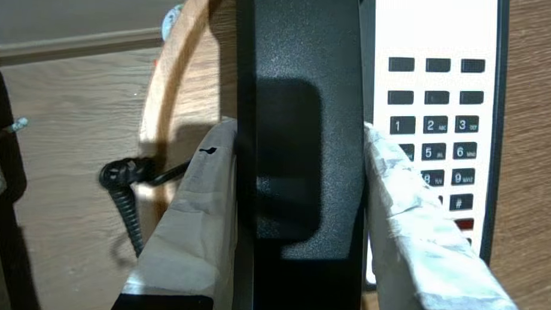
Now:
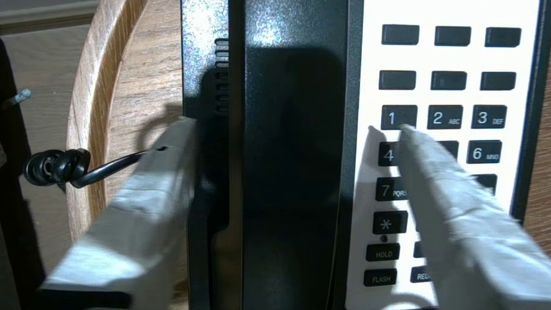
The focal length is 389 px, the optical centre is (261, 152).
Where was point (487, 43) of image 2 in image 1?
[462, 70]
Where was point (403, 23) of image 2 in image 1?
[403, 56]
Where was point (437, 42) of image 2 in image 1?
[427, 70]
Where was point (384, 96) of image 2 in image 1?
[392, 109]
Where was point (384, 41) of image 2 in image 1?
[390, 69]
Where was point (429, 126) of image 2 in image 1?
[425, 131]
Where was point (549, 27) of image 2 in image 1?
[504, 58]
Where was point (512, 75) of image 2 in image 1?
[481, 93]
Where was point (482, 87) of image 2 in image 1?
[460, 102]
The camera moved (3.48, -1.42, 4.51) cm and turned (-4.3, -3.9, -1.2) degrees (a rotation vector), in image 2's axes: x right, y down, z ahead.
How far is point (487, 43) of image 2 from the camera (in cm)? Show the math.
In image 1: (462, 70)
Lens distortion: small
Without the rotation = (462, 70) rotated by (4.3, 3.9, 1.2) degrees = (503, 40)
Parallax in x = 503 - 487 = 16 px
Pixels from centre = 503 - 261 = 242 px
Depth = (focal length · move right - pixels from centre · move ahead) / parallax = (389 · 3.48 - 242 · 4.51) / 16 = (1353.72 - 1091.42) / 16 = 262.3 / 16 = 16.4 cm
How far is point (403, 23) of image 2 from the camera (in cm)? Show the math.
In image 1: (403, 56)
Lens distortion: small
Without the rotation = (403, 56) rotated by (4.3, 3.9, 1.2) degrees = (440, 25)
Parallax in x = 440 - 403 = 37 px
Pixels from centre = 440 - 261 = 179 px
Depth = (focal length · move right - pixels from centre · move ahead) / parallax = (389 · 3.48 - 179 · 4.51) / 37 = (1353.72 - 807.29) / 37 = 546.43 / 37 = 14.8 cm
